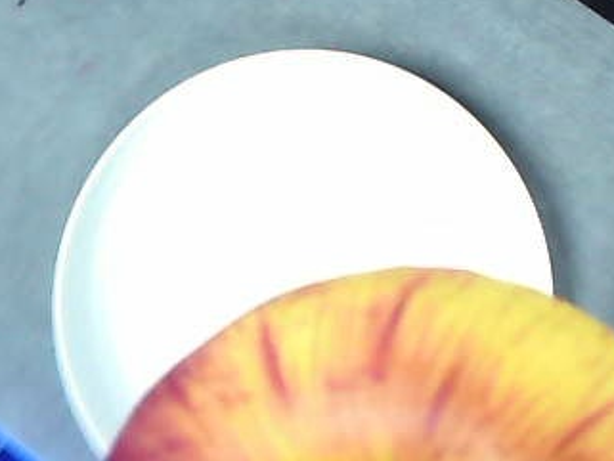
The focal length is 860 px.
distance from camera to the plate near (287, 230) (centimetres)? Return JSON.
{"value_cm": 37.7}
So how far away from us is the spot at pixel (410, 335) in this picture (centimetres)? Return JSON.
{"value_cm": 8.4}
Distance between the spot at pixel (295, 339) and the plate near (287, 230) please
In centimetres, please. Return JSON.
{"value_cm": 29.1}
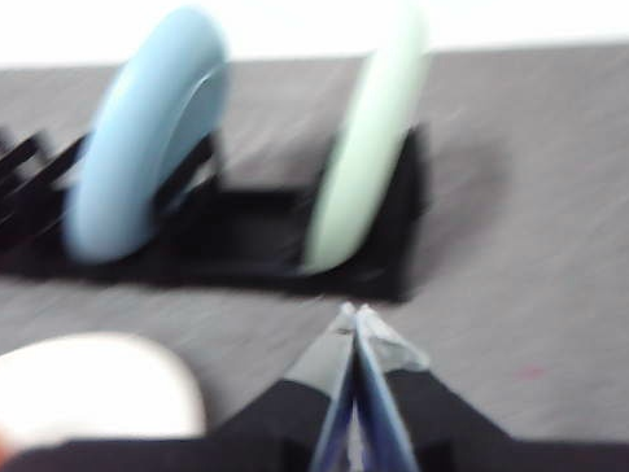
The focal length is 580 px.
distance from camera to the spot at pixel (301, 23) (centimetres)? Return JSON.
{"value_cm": 81.1}
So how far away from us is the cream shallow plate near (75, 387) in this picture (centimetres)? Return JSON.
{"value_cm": 37.6}
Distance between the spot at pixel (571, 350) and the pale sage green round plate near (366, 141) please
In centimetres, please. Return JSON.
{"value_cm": 17.7}
